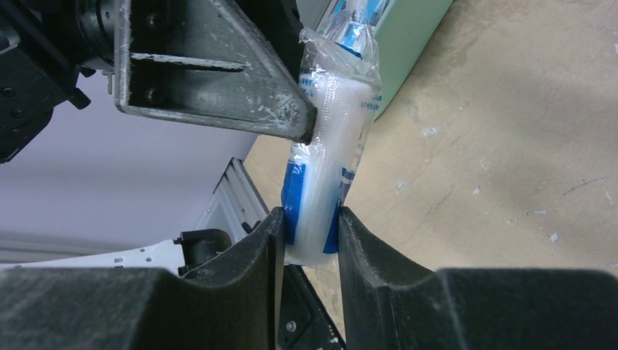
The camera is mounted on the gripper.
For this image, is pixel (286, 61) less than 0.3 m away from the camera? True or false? True
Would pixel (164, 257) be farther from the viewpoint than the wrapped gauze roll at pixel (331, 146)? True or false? True
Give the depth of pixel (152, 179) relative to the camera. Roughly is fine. 62 cm
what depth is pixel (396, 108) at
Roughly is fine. 39 cm
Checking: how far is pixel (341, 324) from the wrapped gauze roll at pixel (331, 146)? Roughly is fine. 32 cm
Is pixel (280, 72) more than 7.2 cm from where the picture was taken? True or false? True
